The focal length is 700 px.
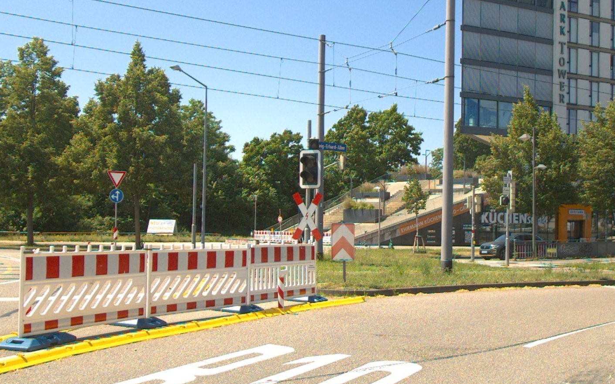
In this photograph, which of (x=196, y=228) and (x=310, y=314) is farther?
(x=196, y=228)

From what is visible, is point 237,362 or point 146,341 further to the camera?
point 146,341

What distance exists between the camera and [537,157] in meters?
48.0

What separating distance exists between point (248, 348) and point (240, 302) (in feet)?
10.7

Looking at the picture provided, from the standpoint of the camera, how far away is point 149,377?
21.6 ft

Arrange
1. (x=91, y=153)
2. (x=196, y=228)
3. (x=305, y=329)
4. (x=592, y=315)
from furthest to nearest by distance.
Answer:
1. (x=196, y=228)
2. (x=91, y=153)
3. (x=592, y=315)
4. (x=305, y=329)

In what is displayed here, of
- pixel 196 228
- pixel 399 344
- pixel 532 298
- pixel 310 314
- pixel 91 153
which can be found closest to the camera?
pixel 399 344

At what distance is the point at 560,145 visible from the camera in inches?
1884

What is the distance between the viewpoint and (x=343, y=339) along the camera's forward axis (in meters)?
9.29

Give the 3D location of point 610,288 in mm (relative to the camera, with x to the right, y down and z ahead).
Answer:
(8159, 2475, 18571)

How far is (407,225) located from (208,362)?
54.9m

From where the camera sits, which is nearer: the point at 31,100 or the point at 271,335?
the point at 271,335

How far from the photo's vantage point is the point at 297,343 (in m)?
8.79

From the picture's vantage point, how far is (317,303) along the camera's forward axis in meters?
12.3

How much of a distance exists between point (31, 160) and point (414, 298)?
38.3 metres

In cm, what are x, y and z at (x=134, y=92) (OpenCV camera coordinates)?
(-1092, -598, 4540)

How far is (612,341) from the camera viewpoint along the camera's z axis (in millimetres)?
9889

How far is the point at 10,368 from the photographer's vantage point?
21.9ft

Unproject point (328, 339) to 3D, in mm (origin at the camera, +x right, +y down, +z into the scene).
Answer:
(277, 1846, 9176)

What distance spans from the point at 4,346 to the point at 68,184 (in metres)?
40.7

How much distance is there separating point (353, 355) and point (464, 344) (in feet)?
6.28

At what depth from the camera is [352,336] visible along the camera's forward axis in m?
9.57

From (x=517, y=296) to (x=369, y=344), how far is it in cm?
764
